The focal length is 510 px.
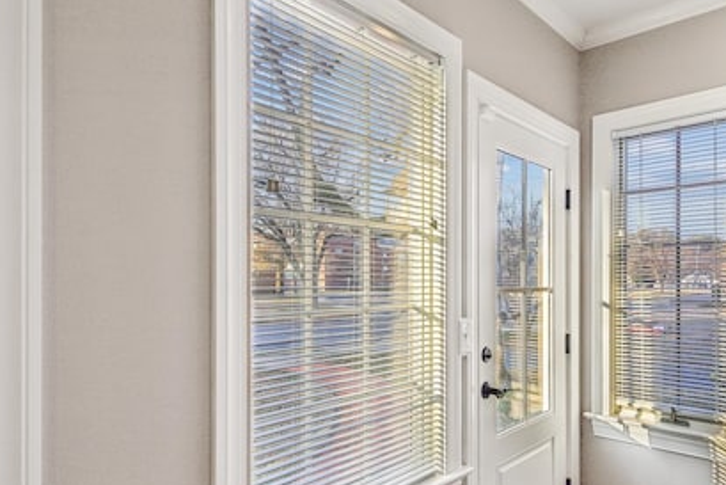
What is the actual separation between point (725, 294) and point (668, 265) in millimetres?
275

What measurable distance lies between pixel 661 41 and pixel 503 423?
6.54 ft

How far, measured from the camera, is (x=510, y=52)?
225 centimetres

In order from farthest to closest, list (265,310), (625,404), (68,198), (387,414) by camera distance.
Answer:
(625,404) → (387,414) → (265,310) → (68,198)

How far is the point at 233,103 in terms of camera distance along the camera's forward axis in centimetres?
125

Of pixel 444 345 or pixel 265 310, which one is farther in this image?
pixel 444 345

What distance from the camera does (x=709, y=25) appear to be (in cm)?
234

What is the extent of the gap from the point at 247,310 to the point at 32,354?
16.8 inches

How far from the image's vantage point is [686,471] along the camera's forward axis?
2.22 metres

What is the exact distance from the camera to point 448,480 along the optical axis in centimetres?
170

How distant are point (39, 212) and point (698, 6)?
2731 millimetres

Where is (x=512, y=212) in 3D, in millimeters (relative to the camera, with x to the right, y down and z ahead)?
(660, -128, 2217)

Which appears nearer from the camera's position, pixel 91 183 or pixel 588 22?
pixel 91 183

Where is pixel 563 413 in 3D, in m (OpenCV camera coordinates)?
(1.04, 0.88, 2.49)

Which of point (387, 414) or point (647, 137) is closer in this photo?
point (387, 414)

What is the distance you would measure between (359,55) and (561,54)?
4.98 ft

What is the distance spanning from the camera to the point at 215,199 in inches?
47.5

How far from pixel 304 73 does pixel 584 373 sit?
2.11m

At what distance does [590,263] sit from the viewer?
2.62 m

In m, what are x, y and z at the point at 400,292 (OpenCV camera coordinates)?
(0.13, 0.17, 1.65)

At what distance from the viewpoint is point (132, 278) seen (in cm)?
109

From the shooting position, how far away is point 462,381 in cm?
185

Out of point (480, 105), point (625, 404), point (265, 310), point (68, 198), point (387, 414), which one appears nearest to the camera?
point (68, 198)
